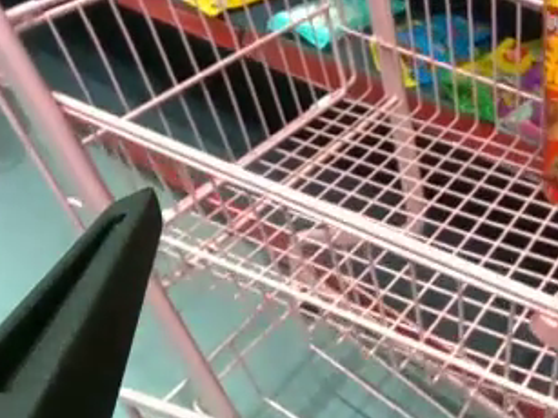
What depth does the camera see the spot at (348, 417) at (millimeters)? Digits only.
959
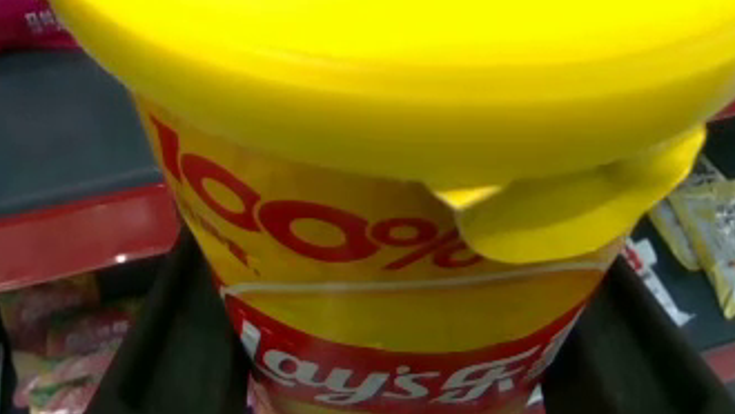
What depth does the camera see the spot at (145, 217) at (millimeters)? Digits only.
392
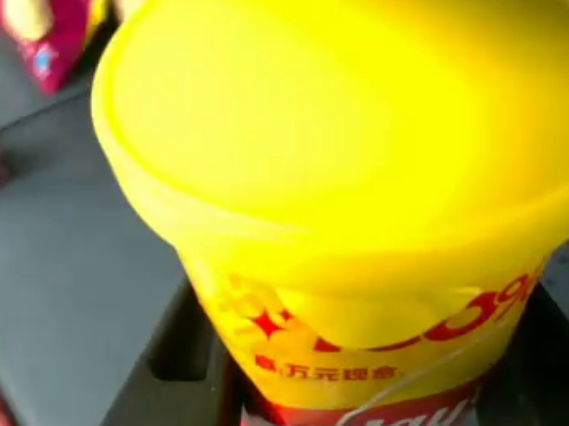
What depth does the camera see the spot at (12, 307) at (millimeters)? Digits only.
348
